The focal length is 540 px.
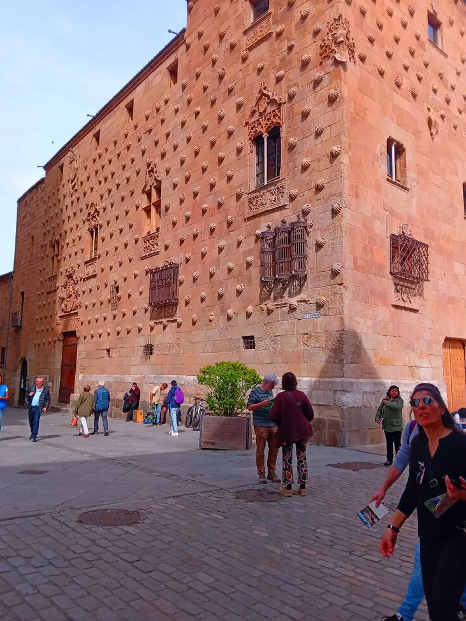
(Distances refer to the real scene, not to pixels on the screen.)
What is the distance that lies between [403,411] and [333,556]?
10.1 meters

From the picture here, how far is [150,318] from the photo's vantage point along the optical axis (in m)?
21.4

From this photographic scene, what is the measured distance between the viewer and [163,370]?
2019cm

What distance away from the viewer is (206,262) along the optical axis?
60.1ft

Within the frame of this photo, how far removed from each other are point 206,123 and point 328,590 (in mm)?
17483

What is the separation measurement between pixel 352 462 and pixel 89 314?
18.6 m

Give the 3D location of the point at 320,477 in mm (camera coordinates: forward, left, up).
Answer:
(9277, -1503, -2853)

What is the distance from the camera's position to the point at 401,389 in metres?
14.5

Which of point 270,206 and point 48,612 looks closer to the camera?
point 48,612

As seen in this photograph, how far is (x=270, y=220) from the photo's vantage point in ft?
51.5

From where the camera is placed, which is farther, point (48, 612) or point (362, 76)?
point (362, 76)

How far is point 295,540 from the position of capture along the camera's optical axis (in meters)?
5.75

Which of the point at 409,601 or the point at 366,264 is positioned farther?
the point at 366,264

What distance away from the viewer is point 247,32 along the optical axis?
699 inches

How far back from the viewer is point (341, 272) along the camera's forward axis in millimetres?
13274

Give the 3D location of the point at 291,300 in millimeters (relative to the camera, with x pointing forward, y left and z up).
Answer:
(14529, -1555, 274)

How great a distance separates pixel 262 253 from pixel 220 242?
8.37ft

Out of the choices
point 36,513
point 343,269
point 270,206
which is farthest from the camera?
point 270,206

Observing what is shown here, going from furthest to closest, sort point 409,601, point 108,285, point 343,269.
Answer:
point 108,285 → point 343,269 → point 409,601

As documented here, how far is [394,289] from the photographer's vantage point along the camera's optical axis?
1479 cm

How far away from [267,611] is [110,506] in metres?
3.41

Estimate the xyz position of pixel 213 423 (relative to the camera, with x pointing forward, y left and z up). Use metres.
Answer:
(12.28, 0.45, -2.55)

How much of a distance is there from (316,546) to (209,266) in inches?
523
